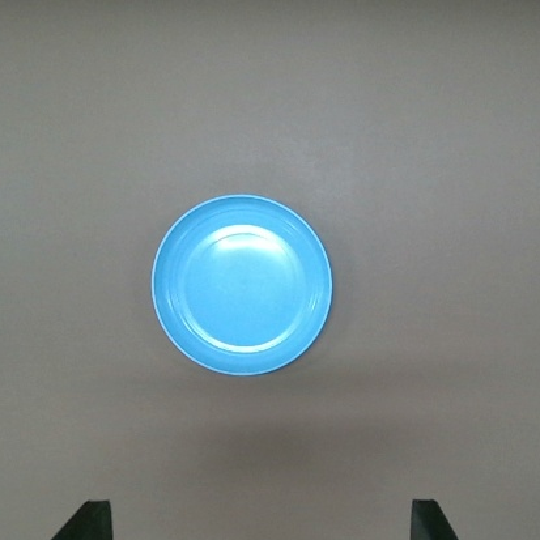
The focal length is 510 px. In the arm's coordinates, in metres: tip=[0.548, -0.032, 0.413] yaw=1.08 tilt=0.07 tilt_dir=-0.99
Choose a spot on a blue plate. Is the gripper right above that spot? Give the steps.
Blue plate: pixel (241, 271)
Going straight down, the gripper lands at: (298, 321)
Gap right in the image ≈ -0.063 m
Gap up in the image ≈ 0.057 m
Image right, in the arm's axes = (cos(yaw), sin(yaw)) = (cos(1.08), sin(1.08)) = (0.471, 0.882)
Image up, in the arm's axes = (-sin(yaw), cos(yaw)) = (-0.882, 0.471)
Move = gap right × image right + gap up × image up = -0.063 × (0.471, 0.882) + 0.057 × (-0.882, 0.471) = (-0.080, -0.029) m
Goal = tip + move = (0.548, -0.032) + (-0.080, -0.029) = (0.468, -0.061) m
Distance to move = √((-0.080)² + (-0.029)²) = 0.085 m
Lined up (within 0.02 m)? 0.085 ≥ 0.02, so no
